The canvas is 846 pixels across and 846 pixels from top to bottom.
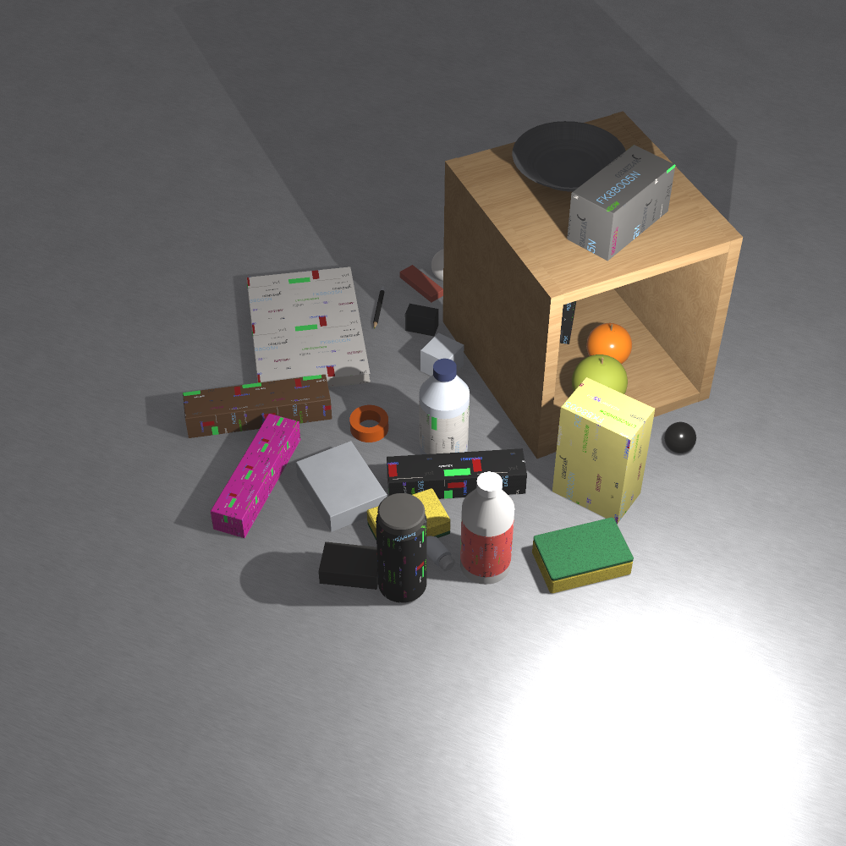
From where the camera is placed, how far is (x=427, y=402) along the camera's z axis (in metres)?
1.836

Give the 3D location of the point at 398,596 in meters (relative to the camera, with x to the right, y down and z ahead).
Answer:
(-0.031, 0.212, 1.740)

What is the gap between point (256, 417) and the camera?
1938 mm

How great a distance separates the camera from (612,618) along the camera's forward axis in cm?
174.1

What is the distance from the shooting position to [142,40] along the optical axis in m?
2.620

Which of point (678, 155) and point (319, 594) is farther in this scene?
point (678, 155)

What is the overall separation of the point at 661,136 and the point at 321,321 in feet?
2.404

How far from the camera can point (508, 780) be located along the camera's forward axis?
5.223ft

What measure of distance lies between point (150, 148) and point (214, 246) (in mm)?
288

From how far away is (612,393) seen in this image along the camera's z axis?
1774 millimetres

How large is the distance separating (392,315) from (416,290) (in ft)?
0.210

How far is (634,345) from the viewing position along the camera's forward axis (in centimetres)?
204.3

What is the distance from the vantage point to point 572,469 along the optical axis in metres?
1.824

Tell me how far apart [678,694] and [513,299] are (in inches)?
20.99

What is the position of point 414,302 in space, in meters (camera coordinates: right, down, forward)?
(-0.012, -0.181, 2.132)

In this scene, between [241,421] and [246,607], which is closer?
[246,607]

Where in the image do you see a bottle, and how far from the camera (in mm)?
[443,410], 1830 mm

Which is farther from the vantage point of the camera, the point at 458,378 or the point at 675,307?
the point at 675,307

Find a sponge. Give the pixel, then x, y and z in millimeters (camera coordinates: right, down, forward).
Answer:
(582, 555), at (198, 164, 1766)
